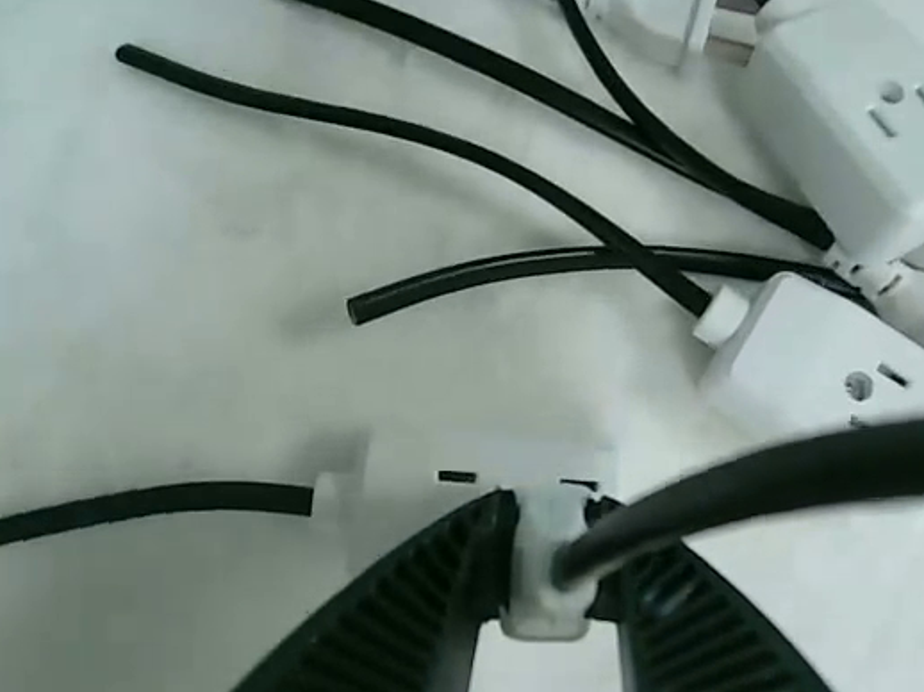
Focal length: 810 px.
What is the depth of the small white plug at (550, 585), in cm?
12.3
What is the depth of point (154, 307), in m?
0.155
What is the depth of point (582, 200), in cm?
17.0
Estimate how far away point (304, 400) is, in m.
0.156
